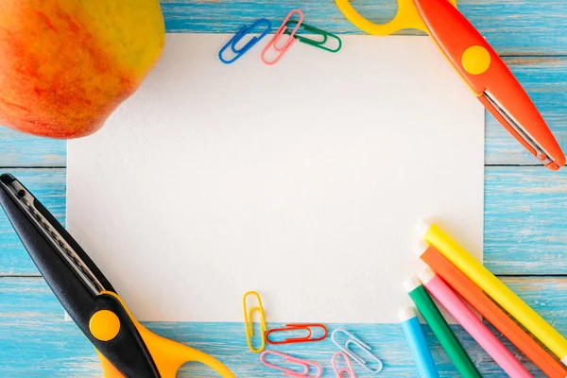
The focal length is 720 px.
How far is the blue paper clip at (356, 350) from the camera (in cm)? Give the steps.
Edges: (332, 330), (382, 369)
Actual size ≈ 3.1 cm
Size in pixels = √((382 - 332)² + (369 - 330)²) = 63 px
Distance = focal length × actual size / size in pixels = 720 × 3.1 / 63 = 35.4 cm
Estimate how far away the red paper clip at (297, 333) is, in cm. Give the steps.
Edges: (264, 335), (328, 330)
Actual size ≈ 3.1 cm
Size in pixels = √((328 - 264)² + (335 - 330)²) = 64 px
Distance = focal length × actual size / size in pixels = 720 × 3.1 / 64 = 34.9 cm
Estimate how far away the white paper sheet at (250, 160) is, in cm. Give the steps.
Edges: (66, 178), (483, 178)
Actual size ≈ 20.0 cm
Size in pixels = 483 - 66 = 417 px
Distance = focal length × actual size / size in pixels = 720 × 20.0 / 417 = 34.5 cm
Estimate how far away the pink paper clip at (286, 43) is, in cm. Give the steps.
Edges: (302, 11), (264, 64)
Actual size ≈ 3.1 cm
Size in pixels = √((302 - 264)² + (64 - 11)²) = 65 px
Distance = focal length × actual size / size in pixels = 720 × 3.1 / 65 = 34.3 cm
